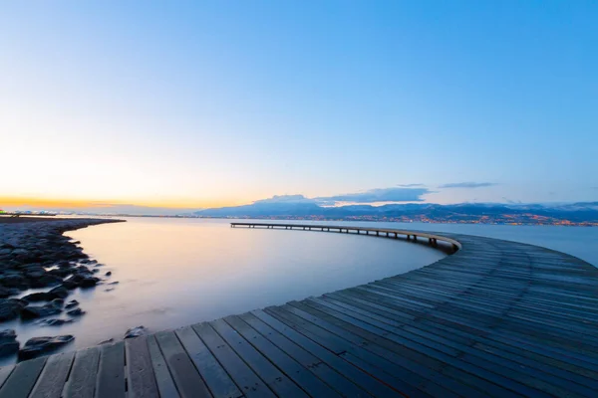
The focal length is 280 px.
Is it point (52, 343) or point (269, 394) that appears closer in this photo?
point (269, 394)

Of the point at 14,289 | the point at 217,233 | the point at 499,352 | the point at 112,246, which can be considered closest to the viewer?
the point at 499,352

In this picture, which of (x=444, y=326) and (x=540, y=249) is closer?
(x=444, y=326)

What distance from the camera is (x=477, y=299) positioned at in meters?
5.00

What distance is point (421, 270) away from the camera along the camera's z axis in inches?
316

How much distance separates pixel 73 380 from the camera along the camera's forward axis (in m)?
2.43

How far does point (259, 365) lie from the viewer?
2.69 meters

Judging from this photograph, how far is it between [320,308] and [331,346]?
1.37 m

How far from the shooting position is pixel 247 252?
869 inches

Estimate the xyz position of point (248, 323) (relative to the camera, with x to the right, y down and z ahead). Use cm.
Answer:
(-67, 168, 380)

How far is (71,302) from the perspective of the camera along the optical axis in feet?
26.4

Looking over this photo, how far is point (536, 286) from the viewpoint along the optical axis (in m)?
6.10

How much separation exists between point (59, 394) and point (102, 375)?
0.31m

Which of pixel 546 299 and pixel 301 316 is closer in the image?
pixel 301 316

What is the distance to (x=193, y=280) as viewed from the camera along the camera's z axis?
1226cm

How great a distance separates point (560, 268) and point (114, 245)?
29.0 metres

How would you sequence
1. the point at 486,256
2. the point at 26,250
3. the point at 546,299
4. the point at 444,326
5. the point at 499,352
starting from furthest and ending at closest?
the point at 26,250
the point at 486,256
the point at 546,299
the point at 444,326
the point at 499,352

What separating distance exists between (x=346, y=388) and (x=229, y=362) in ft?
3.76

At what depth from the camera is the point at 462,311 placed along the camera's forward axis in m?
4.35

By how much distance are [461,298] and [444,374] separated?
9.97 feet

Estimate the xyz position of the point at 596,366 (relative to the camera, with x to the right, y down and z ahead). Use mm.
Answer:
(2794, 1577, 2660)

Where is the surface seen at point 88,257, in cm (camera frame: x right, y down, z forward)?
(-1220, 337, 1639)

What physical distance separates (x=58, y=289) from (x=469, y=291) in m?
11.2
